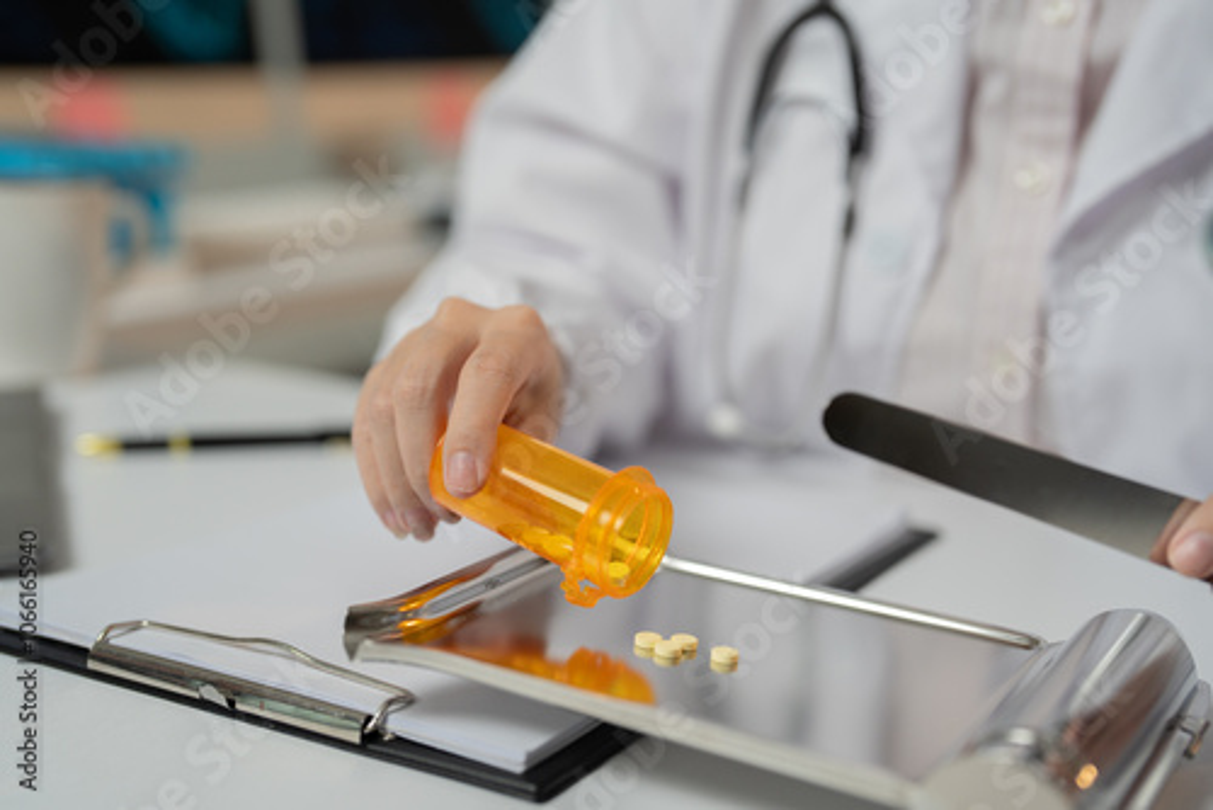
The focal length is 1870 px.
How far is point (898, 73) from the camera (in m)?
0.85
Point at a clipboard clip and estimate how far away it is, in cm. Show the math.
Pixel: (246, 687)
Endpoints: (93, 646), (411, 704)
Apparent size = sqrt((411 - 93)^2 + (704 - 646)^2) = 323 px
Physical size ≈ 9.8 cm
Depth = focal length * physical size / apparent size = 1870 * 9.8 / 323 = 56.7 cm
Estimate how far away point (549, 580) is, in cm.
61.4
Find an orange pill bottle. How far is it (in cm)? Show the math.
Pixel: (571, 515)
Endpoints: (435, 454), (663, 556)
Apparent size = sqrt((663 - 435)^2 + (556 - 454)^2) = 250 px
Physical size ≈ 7.7 cm
Depth = focal length * physical size / apparent size = 1870 * 7.7 / 250 = 57.6 cm
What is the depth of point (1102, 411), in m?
0.82
